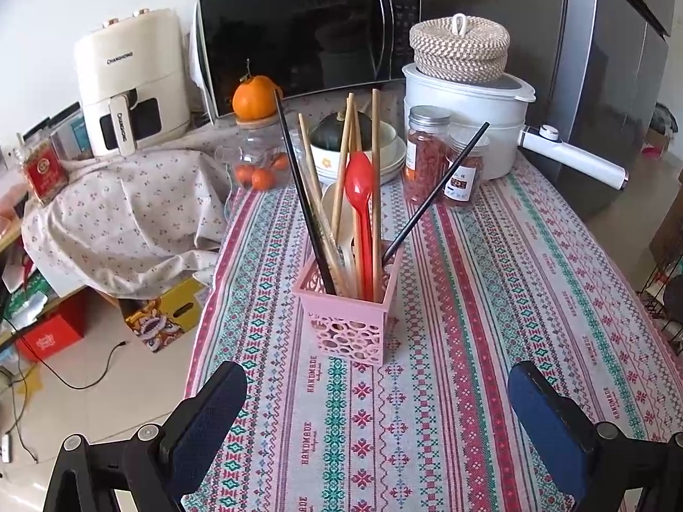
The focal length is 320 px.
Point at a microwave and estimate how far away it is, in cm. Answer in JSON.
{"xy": [315, 31], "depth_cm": 46.1}
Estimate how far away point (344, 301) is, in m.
0.236
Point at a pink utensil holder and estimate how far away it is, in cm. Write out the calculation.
Position in the image: (350, 327)
Edge pixels: (293, 289), (390, 306)
Apparent size = sqrt((390 - 293)^2 + (306 - 289)^2) = 98 px
Physical size ≈ 7.7 cm
Distance from the camera = focal length * physical size / apparent size = 320 * 7.7 / 98 = 25.1 cm
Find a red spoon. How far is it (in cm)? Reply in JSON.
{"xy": [358, 173], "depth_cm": 24.0}
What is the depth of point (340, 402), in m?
0.278
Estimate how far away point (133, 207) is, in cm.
46.2
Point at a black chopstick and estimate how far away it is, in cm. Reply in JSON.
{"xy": [430, 199], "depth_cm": 25.3}
